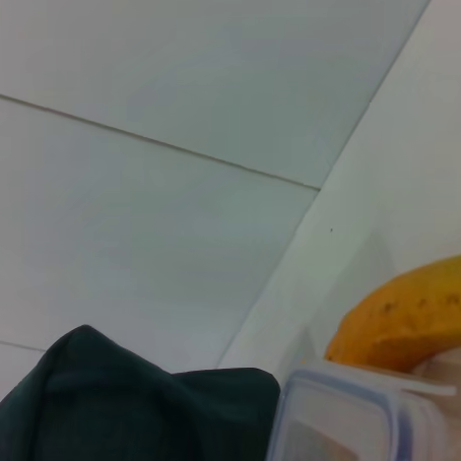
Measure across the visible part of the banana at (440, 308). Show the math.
True size ≈ 3.6 cm
Edges: (427, 265), (453, 347)
Size in the image = √((453 − 427)² + (347 − 265)²) = 86 px
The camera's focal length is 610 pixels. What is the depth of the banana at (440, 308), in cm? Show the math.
Distance = focal length × true size / size in the image = 610 × 3.6 / 86 = 25.5 cm
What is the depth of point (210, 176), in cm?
56.4
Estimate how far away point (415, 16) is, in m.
0.450
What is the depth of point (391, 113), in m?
0.454
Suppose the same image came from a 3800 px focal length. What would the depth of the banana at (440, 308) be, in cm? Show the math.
Distance = focal length × true size / size in the image = 3800 × 3.6 / 86 = 159.1 cm
